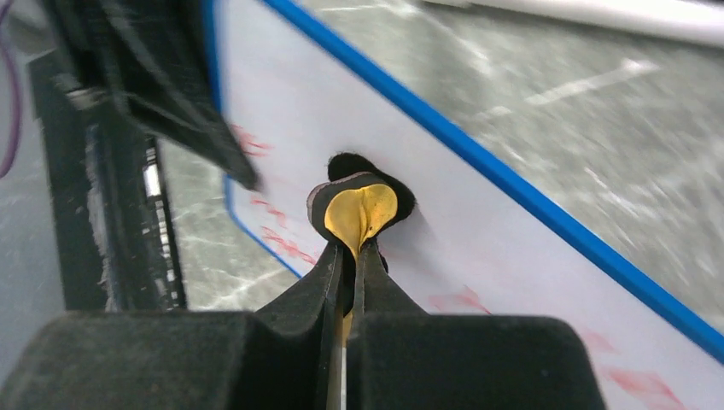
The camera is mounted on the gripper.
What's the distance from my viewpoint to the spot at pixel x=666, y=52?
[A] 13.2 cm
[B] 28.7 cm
[B]
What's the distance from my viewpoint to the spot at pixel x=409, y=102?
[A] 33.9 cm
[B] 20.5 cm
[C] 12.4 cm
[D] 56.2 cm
[C]
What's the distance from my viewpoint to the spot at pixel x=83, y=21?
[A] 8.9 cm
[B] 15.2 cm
[B]
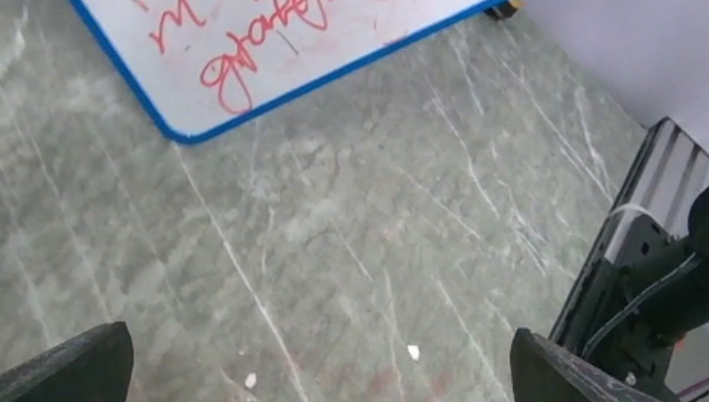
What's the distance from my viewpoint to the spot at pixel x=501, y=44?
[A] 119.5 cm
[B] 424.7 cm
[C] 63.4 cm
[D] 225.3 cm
[C]
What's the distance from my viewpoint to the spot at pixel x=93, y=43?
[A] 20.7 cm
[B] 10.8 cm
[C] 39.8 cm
[C]
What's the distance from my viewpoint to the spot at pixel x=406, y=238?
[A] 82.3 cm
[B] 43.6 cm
[B]
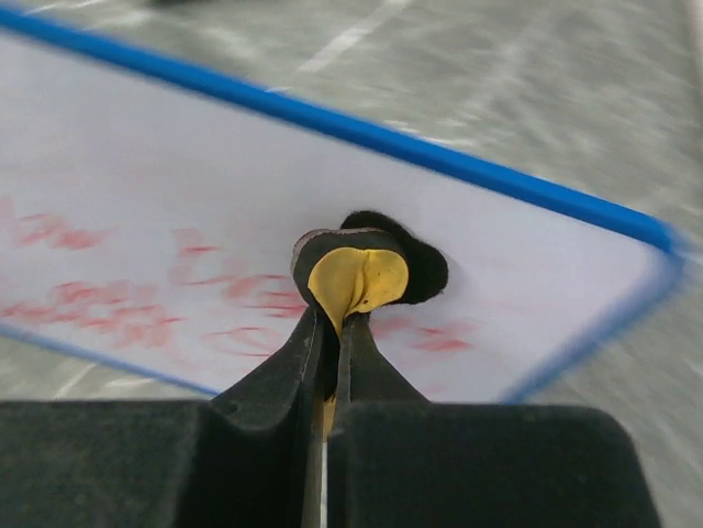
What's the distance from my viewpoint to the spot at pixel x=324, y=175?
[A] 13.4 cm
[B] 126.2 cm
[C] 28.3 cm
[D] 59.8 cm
[A]
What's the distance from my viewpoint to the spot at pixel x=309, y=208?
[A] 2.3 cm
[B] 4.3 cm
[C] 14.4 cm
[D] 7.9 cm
[C]
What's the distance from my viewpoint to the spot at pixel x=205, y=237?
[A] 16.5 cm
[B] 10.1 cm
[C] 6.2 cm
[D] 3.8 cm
[A]
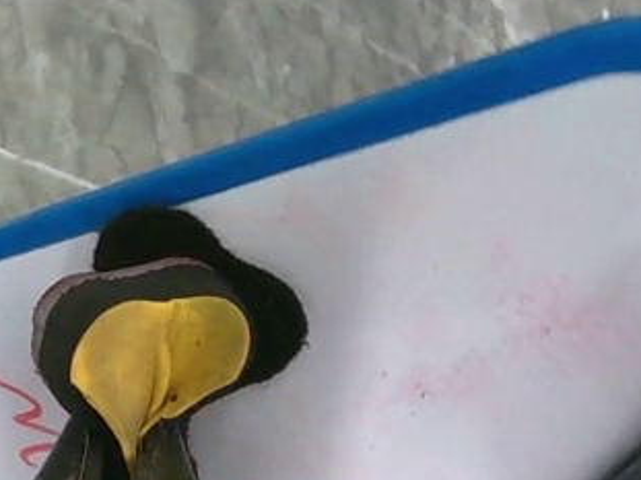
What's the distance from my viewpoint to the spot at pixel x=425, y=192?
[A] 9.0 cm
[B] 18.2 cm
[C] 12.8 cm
[C]
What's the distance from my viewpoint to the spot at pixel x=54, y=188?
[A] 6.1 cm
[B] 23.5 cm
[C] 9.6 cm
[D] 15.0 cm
[B]
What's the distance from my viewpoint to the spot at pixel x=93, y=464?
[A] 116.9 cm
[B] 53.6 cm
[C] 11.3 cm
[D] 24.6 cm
[C]
